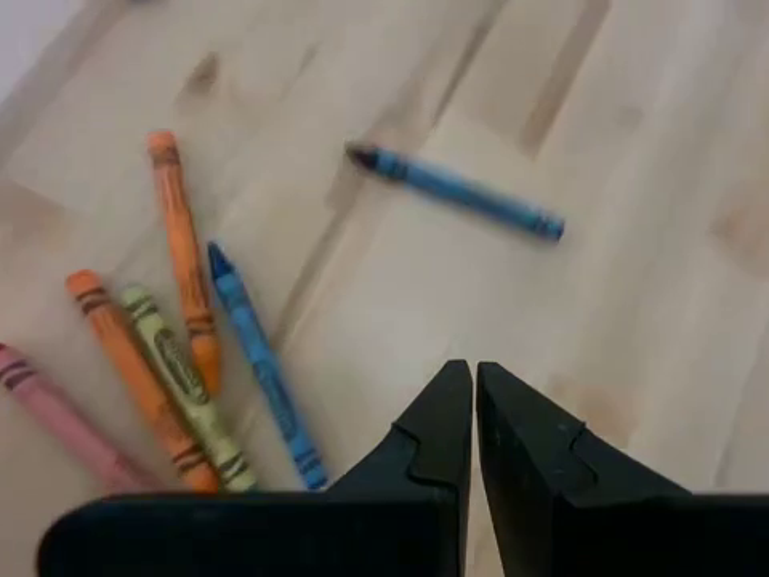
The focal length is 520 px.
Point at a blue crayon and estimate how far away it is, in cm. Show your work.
Pixel: (428, 178)
Endpoints: (347, 148), (562, 230)
Apparent size = sqrt((562 - 347)^2 + (230 - 148)^2) = 230 px
Physical size ≈ 9.1 cm
Distance = focal length * physical size / apparent size = 520 * 9.1 / 230 = 20.6 cm
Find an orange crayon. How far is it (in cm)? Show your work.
Pixel: (186, 254)
Endpoints: (159, 132), (214, 393)
Apparent size = sqrt((214 - 159)^2 + (393 - 132)^2) = 267 px
Physical size ≈ 9.2 cm
Distance = focal length * physical size / apparent size = 520 * 9.2 / 267 = 17.9 cm
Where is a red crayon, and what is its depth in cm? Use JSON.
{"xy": [125, 480], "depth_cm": 16.4}
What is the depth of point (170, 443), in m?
0.167
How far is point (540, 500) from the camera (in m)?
0.067
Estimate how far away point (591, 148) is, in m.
0.225
